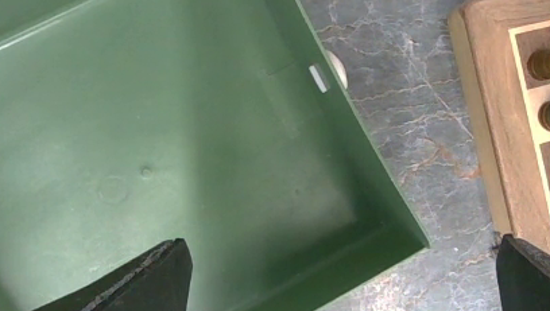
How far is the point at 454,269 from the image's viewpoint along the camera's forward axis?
0.324 metres

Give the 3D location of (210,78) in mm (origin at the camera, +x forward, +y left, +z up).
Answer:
(310, 32, 40)

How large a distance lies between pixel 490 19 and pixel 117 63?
0.194 meters

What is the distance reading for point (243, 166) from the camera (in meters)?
0.310

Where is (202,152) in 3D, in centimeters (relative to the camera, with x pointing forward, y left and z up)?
(30.9, 3.6, 0.1)

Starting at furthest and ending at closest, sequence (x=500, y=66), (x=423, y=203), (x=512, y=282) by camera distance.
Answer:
1. (x=423, y=203)
2. (x=500, y=66)
3. (x=512, y=282)

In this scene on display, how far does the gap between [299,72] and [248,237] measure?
9.2 centimetres

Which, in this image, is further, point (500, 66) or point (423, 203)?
point (423, 203)

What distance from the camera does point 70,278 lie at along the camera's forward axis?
302 mm

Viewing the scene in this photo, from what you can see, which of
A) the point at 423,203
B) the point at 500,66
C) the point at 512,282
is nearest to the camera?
the point at 512,282

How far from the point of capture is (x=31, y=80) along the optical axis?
0.301 meters

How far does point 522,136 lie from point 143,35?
0.205m

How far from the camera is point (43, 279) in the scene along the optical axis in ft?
0.986

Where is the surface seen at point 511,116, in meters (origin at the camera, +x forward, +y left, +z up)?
(0.303, -0.128, 0.021)

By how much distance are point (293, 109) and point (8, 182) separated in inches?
5.66

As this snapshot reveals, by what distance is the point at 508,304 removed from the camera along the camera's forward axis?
0.432ft

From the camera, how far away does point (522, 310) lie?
120 mm

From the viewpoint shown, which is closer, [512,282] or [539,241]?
[512,282]

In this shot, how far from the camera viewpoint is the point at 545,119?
0.300 meters

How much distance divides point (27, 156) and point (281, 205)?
0.126 m

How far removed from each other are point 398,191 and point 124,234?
0.141 m

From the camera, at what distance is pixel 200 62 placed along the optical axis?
0.309 meters
